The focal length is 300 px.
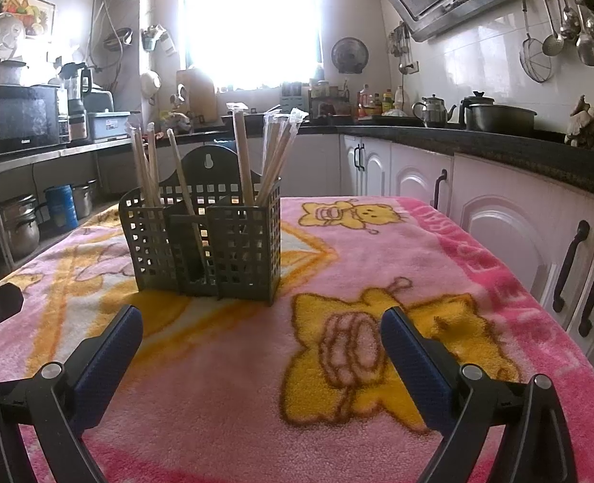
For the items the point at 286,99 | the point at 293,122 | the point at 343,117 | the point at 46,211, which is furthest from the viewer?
the point at 286,99

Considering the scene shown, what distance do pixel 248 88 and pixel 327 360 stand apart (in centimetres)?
229.3

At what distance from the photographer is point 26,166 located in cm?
97.3

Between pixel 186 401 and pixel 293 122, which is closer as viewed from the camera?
pixel 186 401

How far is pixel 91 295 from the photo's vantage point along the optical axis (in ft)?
1.00

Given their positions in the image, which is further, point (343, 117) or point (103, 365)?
point (343, 117)

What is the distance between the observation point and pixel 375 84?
2.04 m

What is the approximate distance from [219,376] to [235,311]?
92mm

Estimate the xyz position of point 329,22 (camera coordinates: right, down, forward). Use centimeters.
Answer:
(31.7, -173.9, 187.5)

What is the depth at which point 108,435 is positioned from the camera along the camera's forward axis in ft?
0.46

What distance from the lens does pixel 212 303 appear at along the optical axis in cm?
30.6

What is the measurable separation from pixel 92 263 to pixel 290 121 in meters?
0.38

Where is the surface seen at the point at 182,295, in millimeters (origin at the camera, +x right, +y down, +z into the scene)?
(-132, 64, 320)

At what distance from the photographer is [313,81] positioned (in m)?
2.04

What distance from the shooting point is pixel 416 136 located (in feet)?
2.29

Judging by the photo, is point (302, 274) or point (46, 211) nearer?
point (302, 274)

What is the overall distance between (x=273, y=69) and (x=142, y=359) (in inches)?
93.80

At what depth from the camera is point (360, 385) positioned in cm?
20.1

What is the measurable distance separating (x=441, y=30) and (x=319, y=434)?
1749 millimetres

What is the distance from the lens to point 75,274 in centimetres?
35.8

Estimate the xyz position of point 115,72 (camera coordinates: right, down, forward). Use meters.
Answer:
(-1.283, -1.230, 1.569)

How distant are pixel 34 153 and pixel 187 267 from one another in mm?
1024

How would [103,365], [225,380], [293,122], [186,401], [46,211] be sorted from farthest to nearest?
1. [46,211]
2. [293,122]
3. [225,380]
4. [186,401]
5. [103,365]
